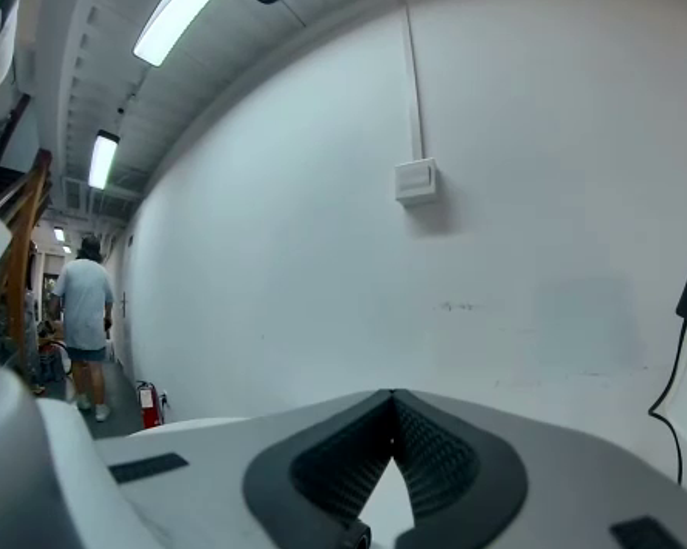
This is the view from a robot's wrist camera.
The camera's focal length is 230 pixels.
The z-distance from the camera to the spot at pixel (504, 369) is 0.342 metres.
The z-distance from the camera to the spot at pixel (286, 164) is 0.791 metres.
The z-distance from the camera to the spot at pixel (216, 190) is 1.118 metres.
